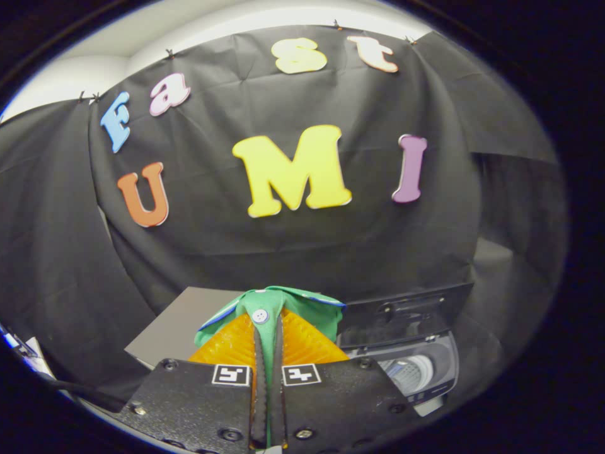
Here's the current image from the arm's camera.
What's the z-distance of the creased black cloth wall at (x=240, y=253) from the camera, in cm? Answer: Roughly 79.1 centimetres
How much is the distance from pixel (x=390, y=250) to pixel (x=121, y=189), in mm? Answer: Roughly 1281 millimetres
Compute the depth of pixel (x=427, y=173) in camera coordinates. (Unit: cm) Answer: Roughly 66.6 centimetres
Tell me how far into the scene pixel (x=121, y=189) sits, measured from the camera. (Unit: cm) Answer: Roughly 66.7 centimetres
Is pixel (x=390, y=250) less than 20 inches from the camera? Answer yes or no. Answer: No
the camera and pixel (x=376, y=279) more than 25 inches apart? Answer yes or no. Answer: Yes
